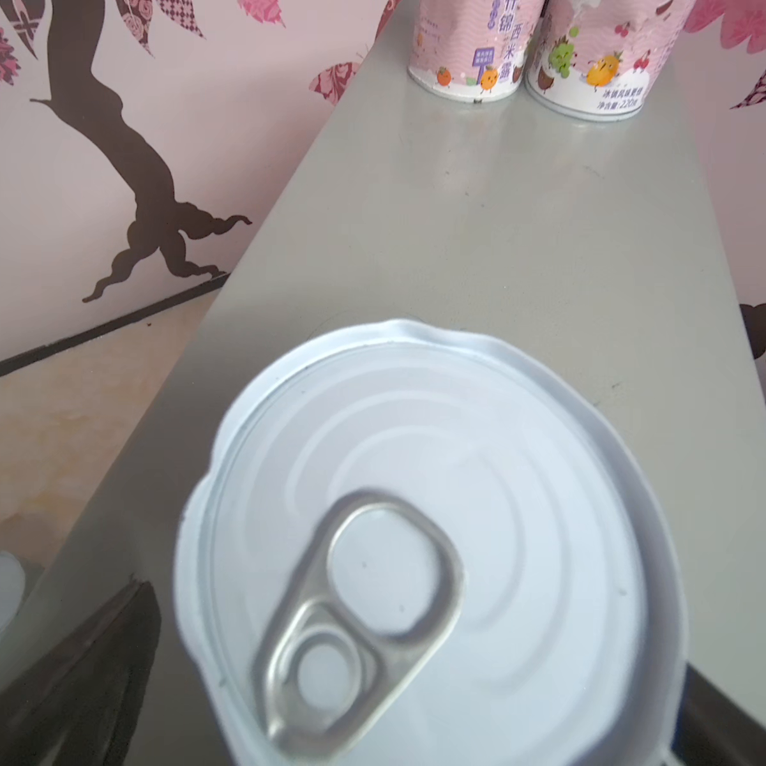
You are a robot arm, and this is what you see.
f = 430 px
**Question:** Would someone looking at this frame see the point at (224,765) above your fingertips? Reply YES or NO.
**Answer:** NO

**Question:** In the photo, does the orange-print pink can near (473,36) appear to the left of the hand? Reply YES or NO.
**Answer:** NO

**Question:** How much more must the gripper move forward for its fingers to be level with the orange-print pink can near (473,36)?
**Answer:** 8.9 in

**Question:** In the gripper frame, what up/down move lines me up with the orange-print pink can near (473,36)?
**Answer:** up 5.2 in

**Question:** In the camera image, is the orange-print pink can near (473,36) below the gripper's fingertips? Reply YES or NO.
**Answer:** NO

